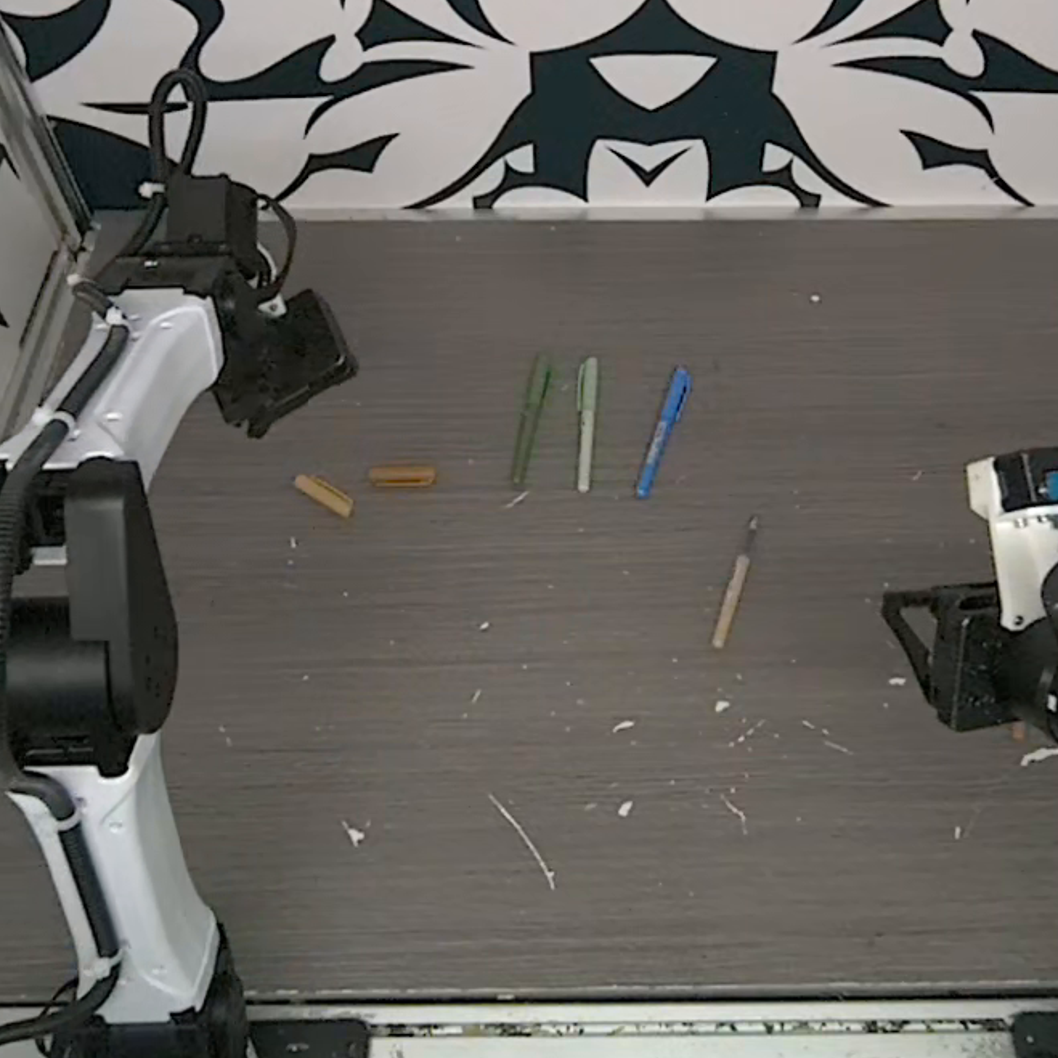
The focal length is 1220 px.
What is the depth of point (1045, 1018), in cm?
77.1
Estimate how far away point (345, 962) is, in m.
0.804
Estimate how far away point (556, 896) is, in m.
0.829
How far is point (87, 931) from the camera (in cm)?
59.0
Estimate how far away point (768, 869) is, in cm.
83.9
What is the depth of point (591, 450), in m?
1.054
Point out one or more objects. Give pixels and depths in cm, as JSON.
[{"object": "tan pen", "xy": [739, 572], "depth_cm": 97.8}]
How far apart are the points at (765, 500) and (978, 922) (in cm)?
35.4
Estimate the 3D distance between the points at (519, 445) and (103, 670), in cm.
55.7
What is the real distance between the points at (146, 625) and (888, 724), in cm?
57.8
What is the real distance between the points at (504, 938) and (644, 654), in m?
0.227
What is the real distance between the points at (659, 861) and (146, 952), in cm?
35.6
